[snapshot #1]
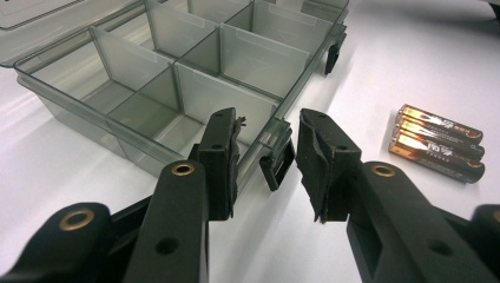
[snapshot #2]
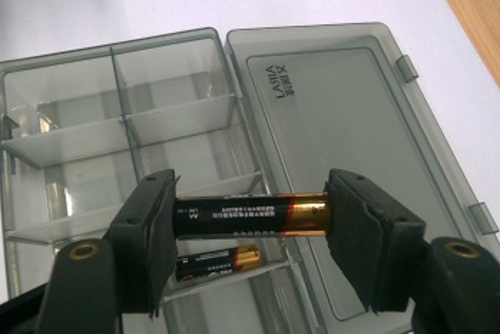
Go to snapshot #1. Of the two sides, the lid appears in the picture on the left.
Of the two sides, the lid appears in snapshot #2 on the right.
